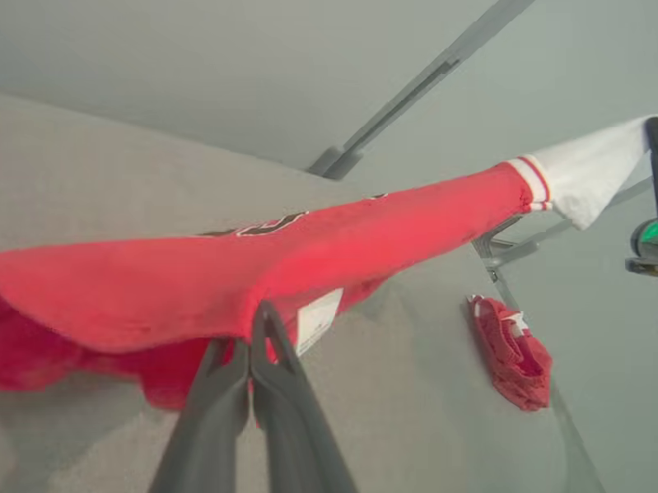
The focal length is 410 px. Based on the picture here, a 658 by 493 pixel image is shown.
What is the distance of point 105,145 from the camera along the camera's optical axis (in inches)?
13.25

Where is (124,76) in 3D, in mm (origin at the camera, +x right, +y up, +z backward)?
(-306, 258, -573)

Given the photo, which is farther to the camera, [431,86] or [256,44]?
[431,86]

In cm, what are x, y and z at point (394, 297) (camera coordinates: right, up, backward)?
(7.7, -6.3, -51.9)

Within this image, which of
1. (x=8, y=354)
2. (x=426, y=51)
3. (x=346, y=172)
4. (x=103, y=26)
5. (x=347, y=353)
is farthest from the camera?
(x=346, y=172)

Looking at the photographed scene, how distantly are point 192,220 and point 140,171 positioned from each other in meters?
0.065

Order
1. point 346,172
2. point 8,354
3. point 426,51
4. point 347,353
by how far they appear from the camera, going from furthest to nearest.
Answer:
1. point 346,172
2. point 426,51
3. point 347,353
4. point 8,354

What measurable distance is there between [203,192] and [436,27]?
1.744 feet

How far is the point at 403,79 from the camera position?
801 millimetres

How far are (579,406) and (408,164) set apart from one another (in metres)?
1.008

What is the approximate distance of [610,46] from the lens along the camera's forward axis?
888mm

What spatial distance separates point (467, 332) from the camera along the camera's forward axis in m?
0.600

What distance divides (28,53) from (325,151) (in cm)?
59.5

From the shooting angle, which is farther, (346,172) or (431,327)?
(346,172)

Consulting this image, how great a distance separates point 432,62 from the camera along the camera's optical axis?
30.83 inches

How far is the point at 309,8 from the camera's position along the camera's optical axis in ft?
1.915

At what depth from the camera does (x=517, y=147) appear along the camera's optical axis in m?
1.150

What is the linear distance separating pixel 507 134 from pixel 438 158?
16.9 cm

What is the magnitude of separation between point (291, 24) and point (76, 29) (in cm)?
29.9

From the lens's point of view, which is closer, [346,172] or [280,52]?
[280,52]

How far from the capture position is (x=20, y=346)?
0.201 meters

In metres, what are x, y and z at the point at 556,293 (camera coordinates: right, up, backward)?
(0.777, -0.166, -1.559)

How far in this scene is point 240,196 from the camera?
1.380ft
